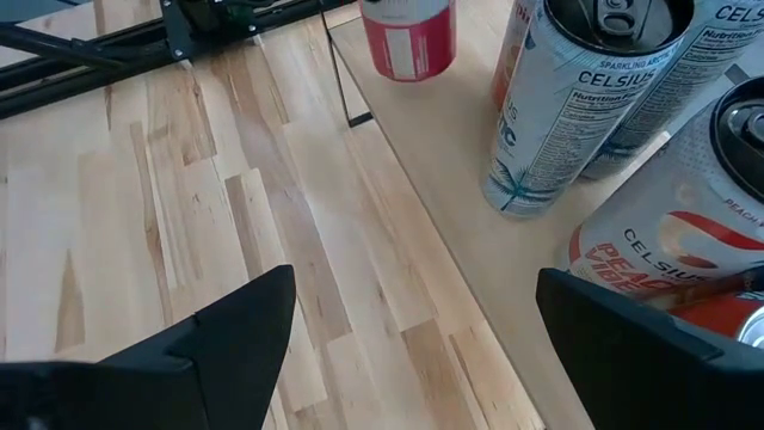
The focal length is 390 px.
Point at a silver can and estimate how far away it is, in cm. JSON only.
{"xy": [601, 42], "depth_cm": 14.1}
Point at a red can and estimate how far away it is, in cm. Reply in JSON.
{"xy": [410, 25], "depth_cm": 25.2}
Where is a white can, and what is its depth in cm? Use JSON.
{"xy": [672, 234], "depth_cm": 14.8}
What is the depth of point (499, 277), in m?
0.26
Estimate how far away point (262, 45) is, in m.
0.56
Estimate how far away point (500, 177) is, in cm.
24.6
